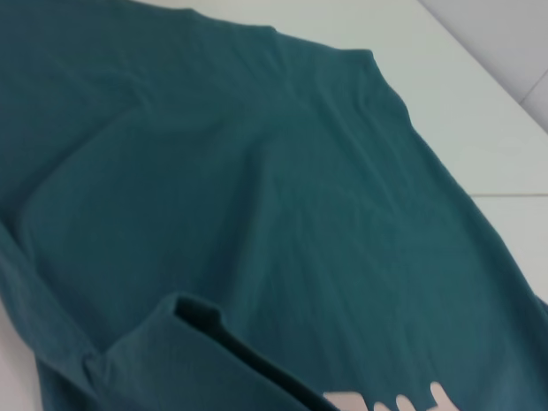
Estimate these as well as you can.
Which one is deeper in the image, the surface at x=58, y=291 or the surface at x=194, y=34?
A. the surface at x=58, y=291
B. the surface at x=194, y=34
B.
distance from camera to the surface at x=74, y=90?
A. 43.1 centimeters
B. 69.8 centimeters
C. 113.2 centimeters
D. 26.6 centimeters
A.
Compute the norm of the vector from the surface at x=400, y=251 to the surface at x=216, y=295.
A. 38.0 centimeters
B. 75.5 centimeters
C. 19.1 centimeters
C.
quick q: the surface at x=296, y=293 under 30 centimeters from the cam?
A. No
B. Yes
A.
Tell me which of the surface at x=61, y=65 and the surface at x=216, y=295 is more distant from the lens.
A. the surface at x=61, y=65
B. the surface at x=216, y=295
A.
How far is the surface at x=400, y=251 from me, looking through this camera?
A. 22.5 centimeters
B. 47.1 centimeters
B.
